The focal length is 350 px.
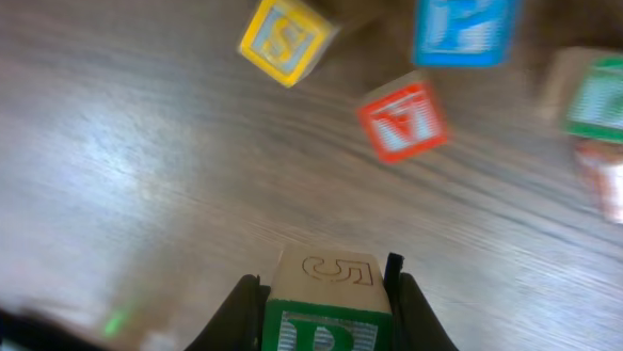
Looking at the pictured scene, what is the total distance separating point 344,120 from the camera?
19.4 centimetres

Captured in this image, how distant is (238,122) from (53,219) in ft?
0.699

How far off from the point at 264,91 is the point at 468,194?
13.0cm

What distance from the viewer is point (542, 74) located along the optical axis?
0.160 metres

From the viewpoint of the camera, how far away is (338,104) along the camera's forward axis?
0.190 meters

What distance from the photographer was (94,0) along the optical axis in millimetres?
198

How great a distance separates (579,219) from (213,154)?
8.46 inches

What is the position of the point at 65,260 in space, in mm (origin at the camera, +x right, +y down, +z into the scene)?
(-232, 80, 322)

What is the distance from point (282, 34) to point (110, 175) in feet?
0.607

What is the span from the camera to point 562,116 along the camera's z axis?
0.451 ft

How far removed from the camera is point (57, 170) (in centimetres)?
26.9

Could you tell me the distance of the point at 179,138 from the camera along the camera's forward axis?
227 millimetres

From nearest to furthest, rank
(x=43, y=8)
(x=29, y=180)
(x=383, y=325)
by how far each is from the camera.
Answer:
(x=383, y=325)
(x=43, y=8)
(x=29, y=180)

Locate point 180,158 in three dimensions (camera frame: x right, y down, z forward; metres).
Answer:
(-0.089, -0.012, 0.234)

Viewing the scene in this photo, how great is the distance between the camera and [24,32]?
0.220m

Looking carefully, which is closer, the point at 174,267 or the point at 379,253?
the point at 379,253

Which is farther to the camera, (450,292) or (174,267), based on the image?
(174,267)

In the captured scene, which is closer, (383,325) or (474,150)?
(383,325)

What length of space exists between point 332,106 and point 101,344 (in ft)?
1.225

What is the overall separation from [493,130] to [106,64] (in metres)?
0.232

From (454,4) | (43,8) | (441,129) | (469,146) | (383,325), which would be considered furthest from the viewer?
(43,8)

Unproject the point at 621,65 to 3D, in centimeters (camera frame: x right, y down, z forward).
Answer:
(11.4, -4.0, 12.7)

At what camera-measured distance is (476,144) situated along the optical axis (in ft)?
0.598
